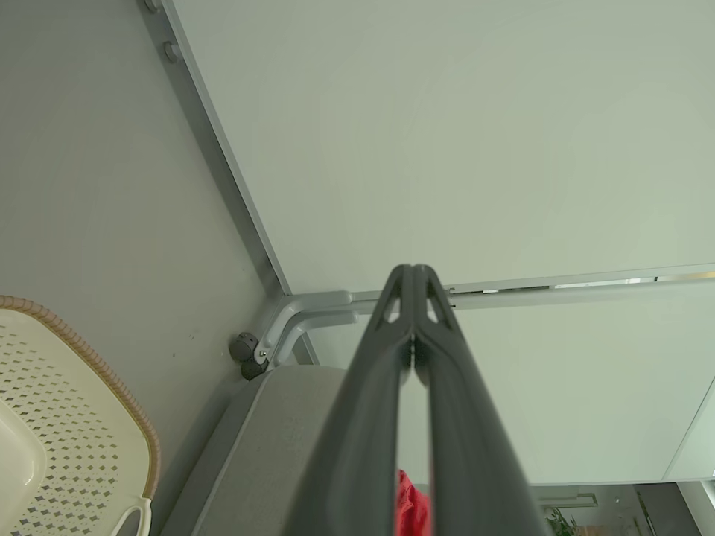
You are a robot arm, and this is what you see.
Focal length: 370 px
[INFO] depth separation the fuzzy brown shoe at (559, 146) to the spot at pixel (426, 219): Not found
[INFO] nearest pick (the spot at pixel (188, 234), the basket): The basket
